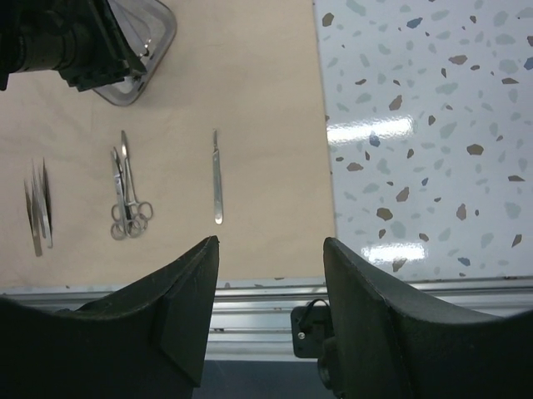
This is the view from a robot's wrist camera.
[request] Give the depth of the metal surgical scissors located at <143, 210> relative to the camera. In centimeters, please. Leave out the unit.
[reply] 49.9
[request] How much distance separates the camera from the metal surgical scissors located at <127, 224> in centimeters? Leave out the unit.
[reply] 50.3
